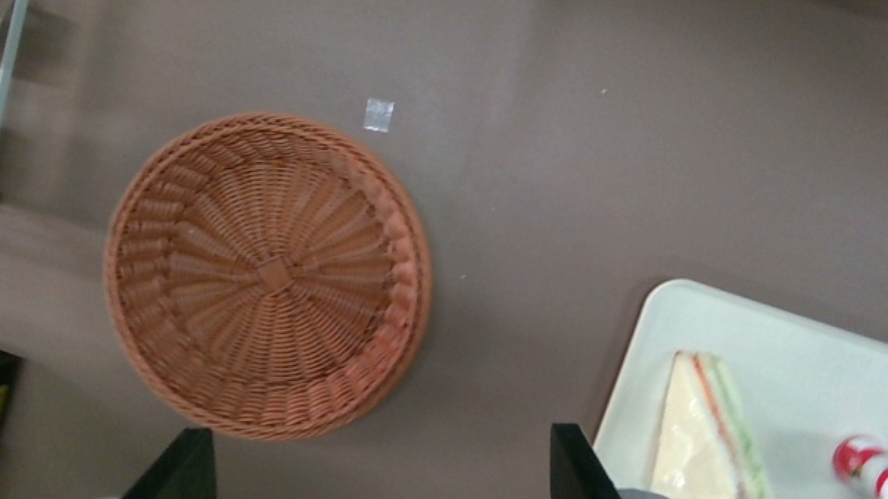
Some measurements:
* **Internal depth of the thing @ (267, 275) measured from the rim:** 0.044 m
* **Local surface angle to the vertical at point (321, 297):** 89°
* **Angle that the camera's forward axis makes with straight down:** 6°
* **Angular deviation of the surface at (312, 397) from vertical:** 38°
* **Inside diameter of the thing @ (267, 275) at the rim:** 0.274 m
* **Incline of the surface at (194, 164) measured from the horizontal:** 57°
